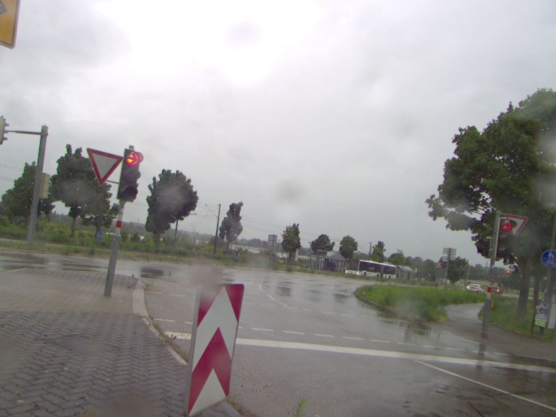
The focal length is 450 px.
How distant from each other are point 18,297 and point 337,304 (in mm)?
12177

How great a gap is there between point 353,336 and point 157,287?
6634mm

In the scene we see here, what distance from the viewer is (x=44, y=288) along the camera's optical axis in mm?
9711

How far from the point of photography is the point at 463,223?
69.9 ft

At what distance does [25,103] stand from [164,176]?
42188 millimetres

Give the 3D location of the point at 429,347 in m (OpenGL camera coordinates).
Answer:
(3.43, -3.07, -10.36)

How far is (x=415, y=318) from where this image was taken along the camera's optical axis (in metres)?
15.8

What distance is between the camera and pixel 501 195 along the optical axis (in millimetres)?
17816

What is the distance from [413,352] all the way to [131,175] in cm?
707

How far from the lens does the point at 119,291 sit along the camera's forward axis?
11.3m

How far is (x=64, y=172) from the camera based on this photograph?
136 feet

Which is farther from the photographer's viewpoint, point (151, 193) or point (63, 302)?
point (151, 193)

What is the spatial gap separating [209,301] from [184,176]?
40.6 metres

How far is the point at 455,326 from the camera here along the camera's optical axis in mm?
15689

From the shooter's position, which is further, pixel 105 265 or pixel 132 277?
pixel 105 265

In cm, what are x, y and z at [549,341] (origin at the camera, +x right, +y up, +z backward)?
(909, -434, -1565)

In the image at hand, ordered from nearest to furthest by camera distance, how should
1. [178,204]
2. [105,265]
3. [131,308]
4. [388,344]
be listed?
1. [131,308]
2. [388,344]
3. [105,265]
4. [178,204]

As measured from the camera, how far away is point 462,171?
65.0ft

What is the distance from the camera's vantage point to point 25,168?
54.6 metres

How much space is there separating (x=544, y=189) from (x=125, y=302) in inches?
645

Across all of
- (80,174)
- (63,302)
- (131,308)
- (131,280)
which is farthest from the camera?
(80,174)

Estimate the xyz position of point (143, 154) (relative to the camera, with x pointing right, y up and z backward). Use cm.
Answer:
(-308, 119, -1015)

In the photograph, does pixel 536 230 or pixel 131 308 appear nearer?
pixel 131 308
